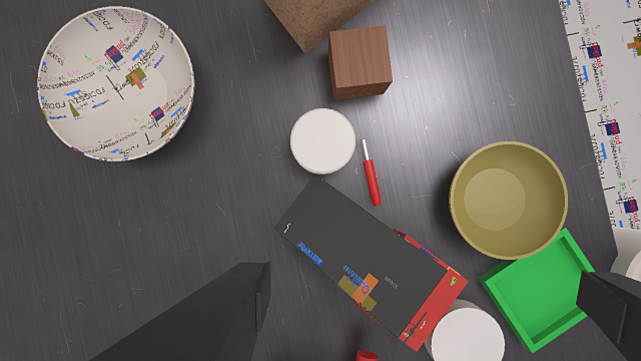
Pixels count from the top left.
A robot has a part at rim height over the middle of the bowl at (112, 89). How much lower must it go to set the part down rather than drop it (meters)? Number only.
0.033
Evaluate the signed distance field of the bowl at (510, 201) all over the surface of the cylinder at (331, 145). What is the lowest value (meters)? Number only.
0.078
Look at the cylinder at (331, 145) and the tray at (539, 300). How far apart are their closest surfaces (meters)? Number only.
0.144
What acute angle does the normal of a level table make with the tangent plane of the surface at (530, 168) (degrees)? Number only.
42
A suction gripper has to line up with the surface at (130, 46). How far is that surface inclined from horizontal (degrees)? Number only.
34
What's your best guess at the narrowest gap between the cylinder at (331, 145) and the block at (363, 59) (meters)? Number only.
0.013
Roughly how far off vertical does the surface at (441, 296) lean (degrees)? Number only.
90
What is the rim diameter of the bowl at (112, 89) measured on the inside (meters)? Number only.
0.112
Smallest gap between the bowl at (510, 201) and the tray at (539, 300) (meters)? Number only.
0.008
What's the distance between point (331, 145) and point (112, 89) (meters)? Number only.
0.185
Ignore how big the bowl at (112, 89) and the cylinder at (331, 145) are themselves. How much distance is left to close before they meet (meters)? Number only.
0.077
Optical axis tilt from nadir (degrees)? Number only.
1
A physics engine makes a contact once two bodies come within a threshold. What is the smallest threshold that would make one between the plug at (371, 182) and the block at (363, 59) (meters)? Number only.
0.035
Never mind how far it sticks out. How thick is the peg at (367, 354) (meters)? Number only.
0.016
